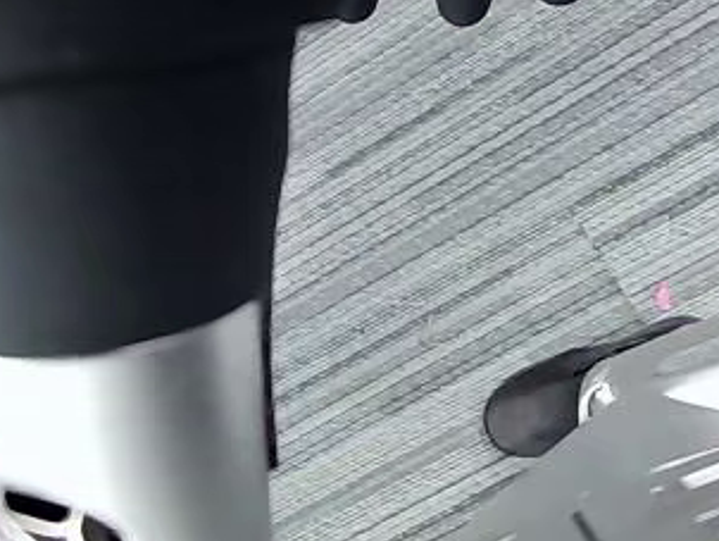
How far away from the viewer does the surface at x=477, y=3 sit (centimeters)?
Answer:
20.8 centimeters
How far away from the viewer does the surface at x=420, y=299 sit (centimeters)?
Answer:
62.4 centimeters
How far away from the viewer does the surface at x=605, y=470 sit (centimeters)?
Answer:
20.0 centimeters
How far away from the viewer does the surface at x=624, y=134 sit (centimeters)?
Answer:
58.4 centimeters
